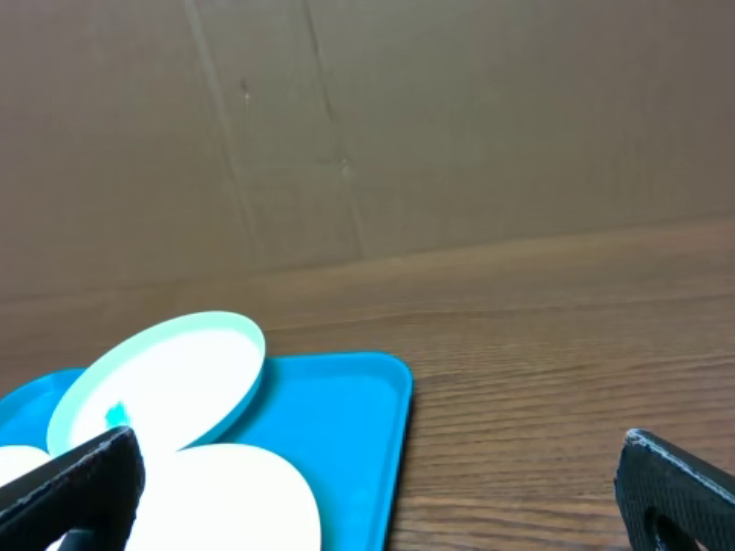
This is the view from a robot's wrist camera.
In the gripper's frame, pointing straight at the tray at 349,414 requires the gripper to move down.
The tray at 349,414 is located 29.0 centimeters from the end effector's fingertips.
